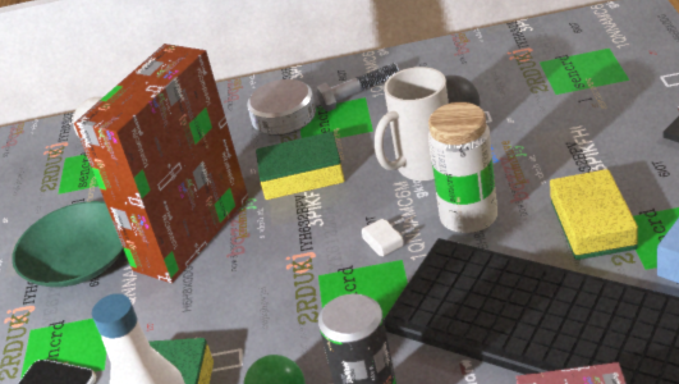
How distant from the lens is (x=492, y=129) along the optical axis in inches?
47.93

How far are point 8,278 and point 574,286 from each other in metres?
0.631

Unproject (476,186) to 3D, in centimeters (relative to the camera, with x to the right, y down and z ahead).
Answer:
(13.9, -0.6, 103.8)

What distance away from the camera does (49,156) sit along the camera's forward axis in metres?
1.337

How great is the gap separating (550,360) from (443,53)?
56.9 centimetres

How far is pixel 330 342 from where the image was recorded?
825mm

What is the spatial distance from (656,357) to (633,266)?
132 millimetres

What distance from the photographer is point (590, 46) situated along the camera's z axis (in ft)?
4.331

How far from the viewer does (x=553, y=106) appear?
4.044 feet

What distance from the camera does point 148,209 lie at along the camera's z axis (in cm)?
103.7

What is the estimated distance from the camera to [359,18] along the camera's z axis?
150.6cm

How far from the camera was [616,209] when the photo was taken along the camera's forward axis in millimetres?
1029

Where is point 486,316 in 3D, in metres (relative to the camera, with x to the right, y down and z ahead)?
(0.138, 0.117, 0.965)

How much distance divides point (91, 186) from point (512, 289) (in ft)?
1.857

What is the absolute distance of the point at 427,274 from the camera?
40.21 inches

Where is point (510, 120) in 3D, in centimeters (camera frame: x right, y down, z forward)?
(20.5, -8.6, 122.5)
